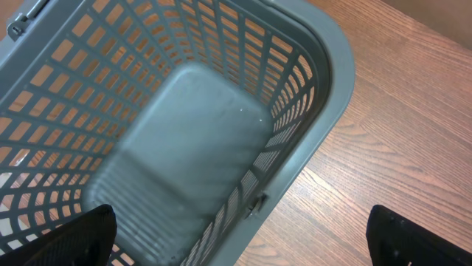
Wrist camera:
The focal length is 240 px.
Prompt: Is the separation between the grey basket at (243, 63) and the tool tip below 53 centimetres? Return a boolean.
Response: true

